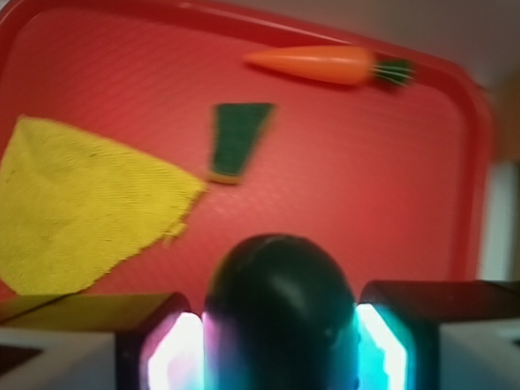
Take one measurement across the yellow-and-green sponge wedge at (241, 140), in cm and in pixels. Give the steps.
Physical size ≈ 5.4 cm
Endpoints: (239, 176), (244, 103)
Size in pixels = √((244 - 239)² + (176 - 103)²) = 73 px
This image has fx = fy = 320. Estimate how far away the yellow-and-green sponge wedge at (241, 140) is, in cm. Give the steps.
Distance from the camera = focal length × physical size / size in pixels = 320 × 5.4 / 73 = 23.7 cm
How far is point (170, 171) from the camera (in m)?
0.22
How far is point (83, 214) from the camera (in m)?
0.22
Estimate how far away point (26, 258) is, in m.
0.21
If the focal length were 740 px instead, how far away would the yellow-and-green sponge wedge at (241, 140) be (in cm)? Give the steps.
Distance from the camera = focal length × physical size / size in pixels = 740 × 5.4 / 73 = 54.7 cm
